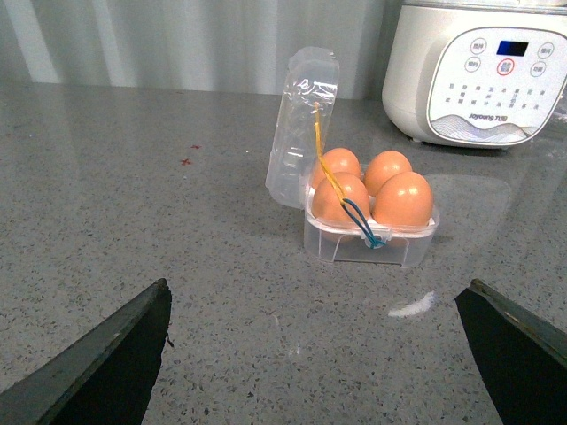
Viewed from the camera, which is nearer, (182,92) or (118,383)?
(118,383)

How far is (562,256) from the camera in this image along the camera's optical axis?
0.29 m

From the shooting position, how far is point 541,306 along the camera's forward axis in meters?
0.24

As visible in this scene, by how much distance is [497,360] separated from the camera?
0.09 m

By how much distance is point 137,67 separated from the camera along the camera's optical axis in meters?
0.69

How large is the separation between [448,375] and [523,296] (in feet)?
0.33

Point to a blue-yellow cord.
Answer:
(341, 199)

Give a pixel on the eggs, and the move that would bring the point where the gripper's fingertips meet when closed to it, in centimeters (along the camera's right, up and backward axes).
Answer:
(403,199), offset (7.5, 3.4, -14.3)

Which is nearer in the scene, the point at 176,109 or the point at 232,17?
the point at 176,109

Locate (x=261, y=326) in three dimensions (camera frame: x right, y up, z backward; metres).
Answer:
(-0.013, -0.065, -0.212)

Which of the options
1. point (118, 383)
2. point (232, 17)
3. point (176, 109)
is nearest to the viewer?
point (118, 383)

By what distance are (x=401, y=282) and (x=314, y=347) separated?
8.8 cm

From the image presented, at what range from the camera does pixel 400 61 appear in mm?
474

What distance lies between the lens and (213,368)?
0.614 feet

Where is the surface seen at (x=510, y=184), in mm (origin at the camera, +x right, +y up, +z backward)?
(260, 38, -400)

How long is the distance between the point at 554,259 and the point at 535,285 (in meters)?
0.05

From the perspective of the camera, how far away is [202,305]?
0.22 metres

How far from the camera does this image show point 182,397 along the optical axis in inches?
6.82

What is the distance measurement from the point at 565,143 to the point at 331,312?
20.86 inches
